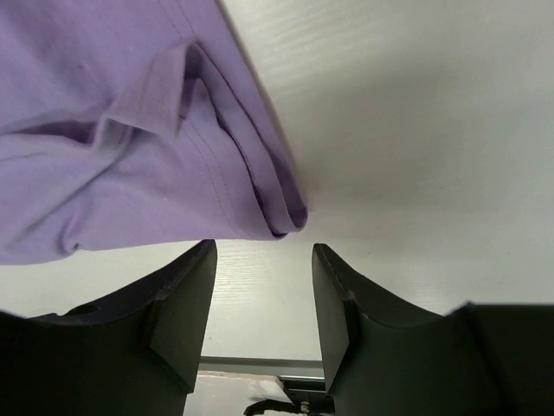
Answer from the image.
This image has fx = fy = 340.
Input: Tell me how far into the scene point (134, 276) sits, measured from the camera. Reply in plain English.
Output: Estimated at 27.4 cm.
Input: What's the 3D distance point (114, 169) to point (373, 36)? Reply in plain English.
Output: Best guess: 14.7 cm.
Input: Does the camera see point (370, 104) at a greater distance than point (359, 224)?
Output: Nope.
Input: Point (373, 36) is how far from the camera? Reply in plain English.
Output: Approximately 12.6 cm.
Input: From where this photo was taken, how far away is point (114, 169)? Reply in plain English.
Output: Roughly 18.8 cm.
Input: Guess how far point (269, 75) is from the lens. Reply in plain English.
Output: Roughly 14.3 cm.
